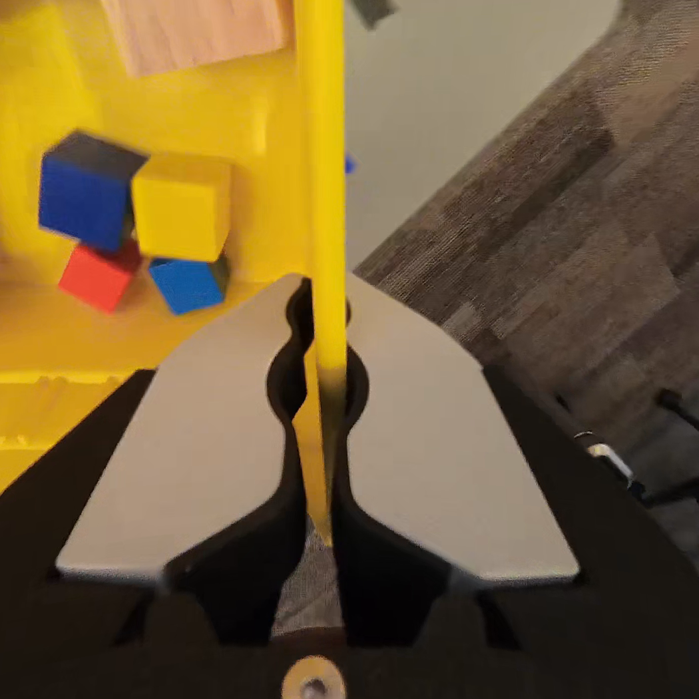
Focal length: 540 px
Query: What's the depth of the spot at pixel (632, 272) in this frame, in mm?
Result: 1520 mm, roughly.
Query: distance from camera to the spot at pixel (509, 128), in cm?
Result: The spot at pixel (509, 128) sits about 119.1 cm away.
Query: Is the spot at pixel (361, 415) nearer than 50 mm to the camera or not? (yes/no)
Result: no
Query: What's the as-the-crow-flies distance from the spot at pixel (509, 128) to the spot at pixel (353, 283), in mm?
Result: That's roughly 1228 mm.
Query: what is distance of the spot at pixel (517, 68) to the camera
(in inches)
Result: Roughly 16.8 in from the viewpoint.
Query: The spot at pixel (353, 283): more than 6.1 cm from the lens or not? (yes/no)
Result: yes
